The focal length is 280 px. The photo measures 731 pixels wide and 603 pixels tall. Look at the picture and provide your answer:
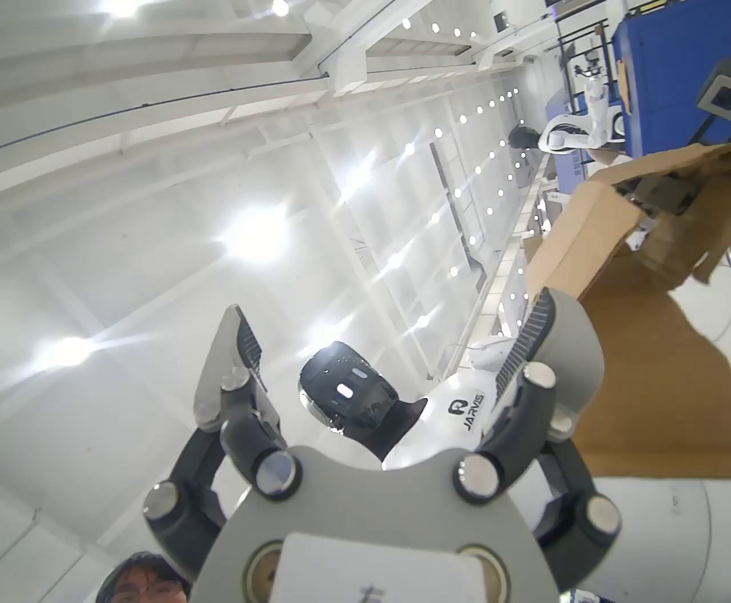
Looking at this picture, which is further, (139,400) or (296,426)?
(296,426)

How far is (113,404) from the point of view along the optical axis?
9.935 feet

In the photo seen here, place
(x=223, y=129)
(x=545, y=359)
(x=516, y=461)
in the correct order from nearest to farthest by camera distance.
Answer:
(x=516, y=461) → (x=545, y=359) → (x=223, y=129)

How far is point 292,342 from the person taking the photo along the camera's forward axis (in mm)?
4179

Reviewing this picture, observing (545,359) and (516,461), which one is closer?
(516,461)

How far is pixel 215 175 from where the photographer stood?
3741 mm

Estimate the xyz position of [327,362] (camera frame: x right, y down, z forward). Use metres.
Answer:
(-0.098, 0.161, 0.606)

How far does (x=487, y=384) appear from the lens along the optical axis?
0.49 meters

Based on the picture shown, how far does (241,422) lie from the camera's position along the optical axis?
71 mm

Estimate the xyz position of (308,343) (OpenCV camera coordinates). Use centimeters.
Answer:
(-99.9, 84.2, 430.2)

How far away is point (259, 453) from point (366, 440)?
561mm

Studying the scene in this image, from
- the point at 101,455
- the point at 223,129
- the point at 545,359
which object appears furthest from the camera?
the point at 223,129

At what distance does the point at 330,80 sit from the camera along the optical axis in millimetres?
4377

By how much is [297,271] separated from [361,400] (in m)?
3.94

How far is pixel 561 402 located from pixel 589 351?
0.02m

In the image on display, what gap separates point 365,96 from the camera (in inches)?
204.61

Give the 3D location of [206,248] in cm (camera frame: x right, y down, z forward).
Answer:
(-225.9, -56.7, 365.4)

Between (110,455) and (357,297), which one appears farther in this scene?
(357,297)

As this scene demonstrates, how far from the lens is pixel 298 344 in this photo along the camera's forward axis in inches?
165.86

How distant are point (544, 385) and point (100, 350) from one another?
4.42 m

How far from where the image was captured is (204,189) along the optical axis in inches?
144.38

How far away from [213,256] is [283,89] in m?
2.61

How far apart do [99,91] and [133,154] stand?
2.416 ft
